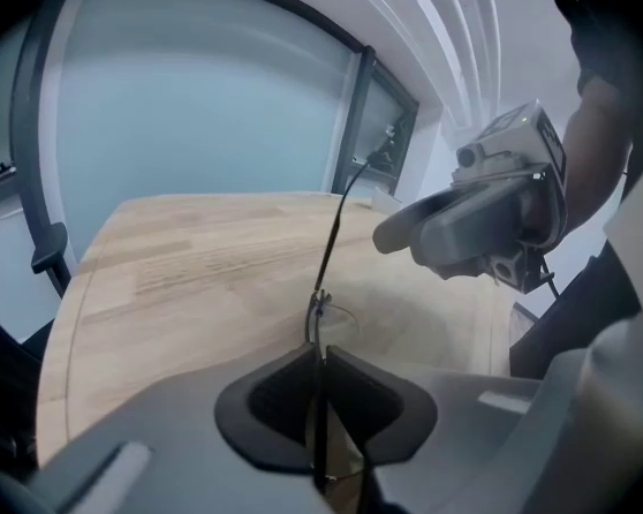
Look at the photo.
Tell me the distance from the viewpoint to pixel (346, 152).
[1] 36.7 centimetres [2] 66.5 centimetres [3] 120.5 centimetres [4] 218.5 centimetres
3
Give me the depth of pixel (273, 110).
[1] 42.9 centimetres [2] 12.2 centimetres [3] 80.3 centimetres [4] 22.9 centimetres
3
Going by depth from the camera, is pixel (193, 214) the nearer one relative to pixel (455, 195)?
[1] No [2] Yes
1
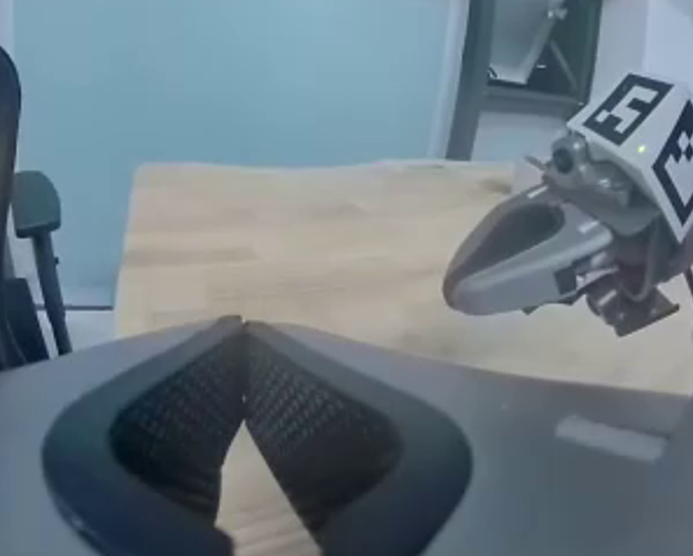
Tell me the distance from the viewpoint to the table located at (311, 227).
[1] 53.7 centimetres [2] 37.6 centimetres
1
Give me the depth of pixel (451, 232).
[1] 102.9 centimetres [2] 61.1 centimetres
2
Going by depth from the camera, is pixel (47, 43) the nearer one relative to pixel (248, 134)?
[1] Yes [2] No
1
